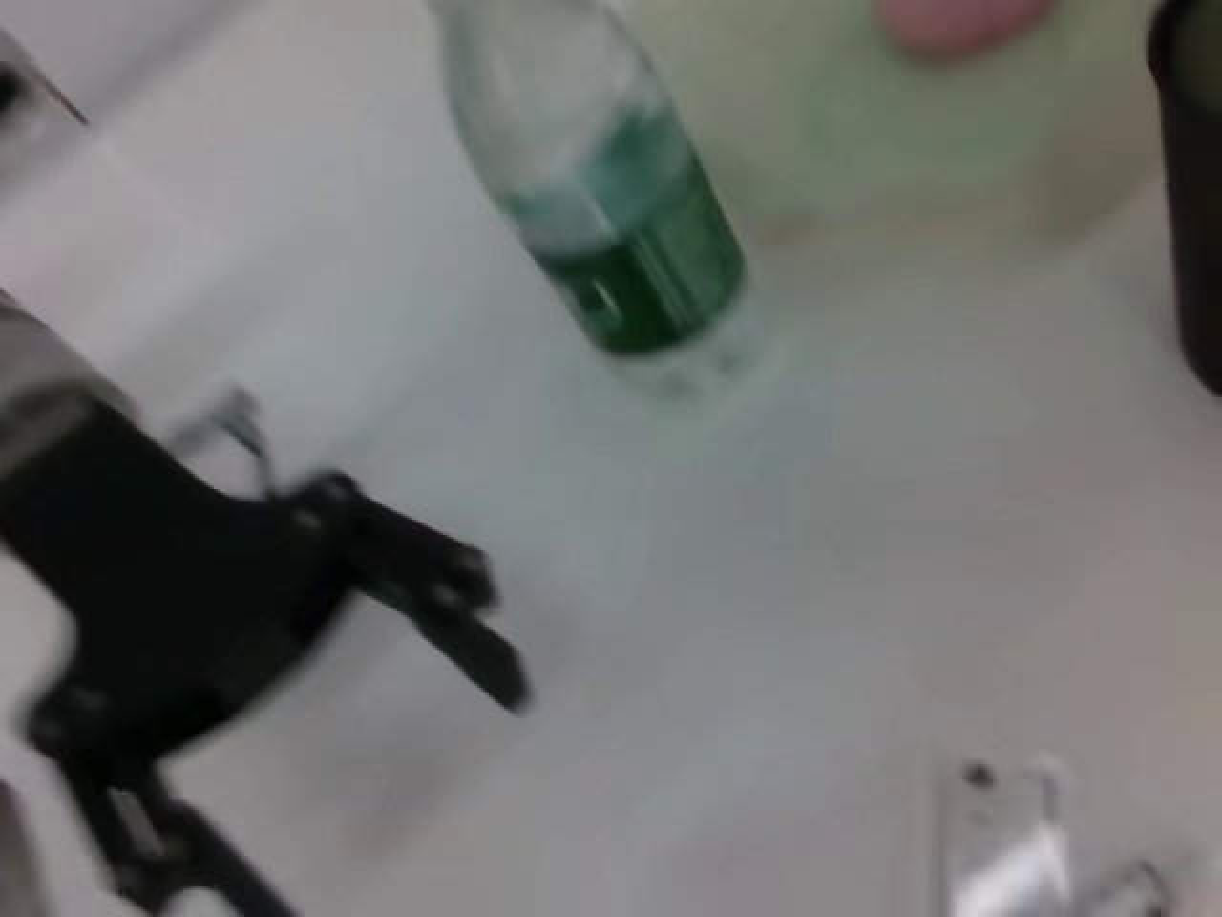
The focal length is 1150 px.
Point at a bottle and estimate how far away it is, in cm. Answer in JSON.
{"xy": [569, 128], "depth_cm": 31.9}
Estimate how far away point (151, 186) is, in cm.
65.6
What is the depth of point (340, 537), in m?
0.284
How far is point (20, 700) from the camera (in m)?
0.444
